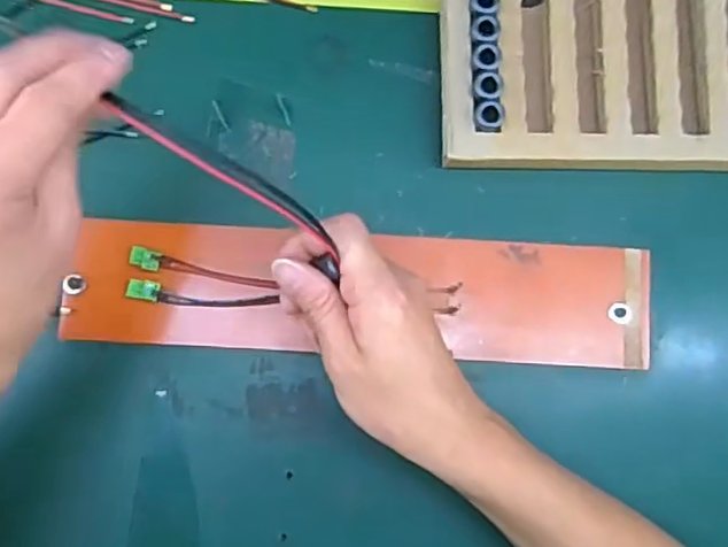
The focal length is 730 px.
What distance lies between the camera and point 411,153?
45.2 centimetres

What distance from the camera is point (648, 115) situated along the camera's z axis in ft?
1.45

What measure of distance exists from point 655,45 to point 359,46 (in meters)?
0.18

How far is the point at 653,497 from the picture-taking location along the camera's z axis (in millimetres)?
447

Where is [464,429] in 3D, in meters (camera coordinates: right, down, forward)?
(0.050, 0.077, 0.362)

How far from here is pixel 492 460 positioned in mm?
362

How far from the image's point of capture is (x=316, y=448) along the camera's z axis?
1.405ft

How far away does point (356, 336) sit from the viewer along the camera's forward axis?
359 mm

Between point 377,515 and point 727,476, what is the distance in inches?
8.63

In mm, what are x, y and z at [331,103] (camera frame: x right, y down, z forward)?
(-20, -106, 457)

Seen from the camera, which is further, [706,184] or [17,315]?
[706,184]

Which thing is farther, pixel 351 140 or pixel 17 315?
pixel 351 140

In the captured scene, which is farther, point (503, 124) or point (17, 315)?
point (503, 124)

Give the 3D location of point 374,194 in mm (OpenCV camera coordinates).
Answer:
(7, -49, 451)

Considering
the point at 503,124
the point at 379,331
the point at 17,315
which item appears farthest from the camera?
the point at 503,124

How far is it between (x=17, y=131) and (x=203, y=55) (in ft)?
0.65

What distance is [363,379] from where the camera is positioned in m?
0.36

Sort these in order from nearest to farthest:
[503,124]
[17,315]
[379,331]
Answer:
[17,315], [379,331], [503,124]

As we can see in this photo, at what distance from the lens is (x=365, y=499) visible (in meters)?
0.42

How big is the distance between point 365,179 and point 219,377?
149 mm

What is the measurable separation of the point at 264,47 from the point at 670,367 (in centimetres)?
31.9

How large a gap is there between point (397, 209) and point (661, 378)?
191mm

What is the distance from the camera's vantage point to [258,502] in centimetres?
42.6
